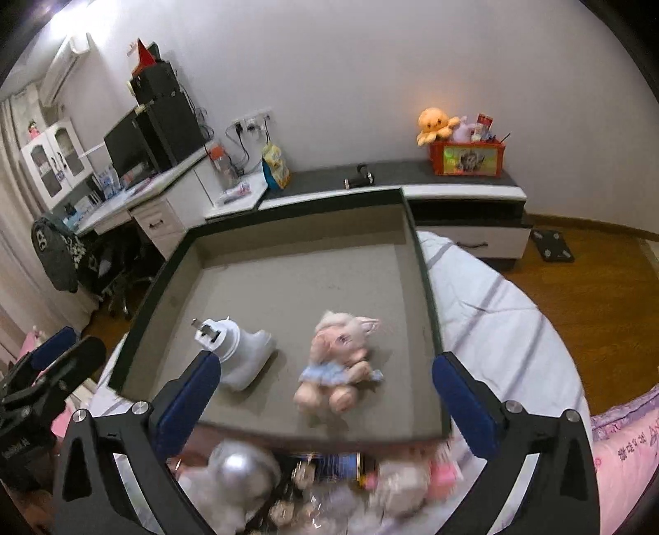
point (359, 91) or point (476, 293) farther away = point (359, 91)
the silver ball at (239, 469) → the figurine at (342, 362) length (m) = 0.10
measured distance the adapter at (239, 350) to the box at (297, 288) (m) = 0.10
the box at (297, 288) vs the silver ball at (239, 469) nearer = silver ball
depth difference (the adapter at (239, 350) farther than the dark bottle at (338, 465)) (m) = 0.04
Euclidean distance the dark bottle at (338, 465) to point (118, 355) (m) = 0.22
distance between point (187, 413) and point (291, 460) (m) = 0.09
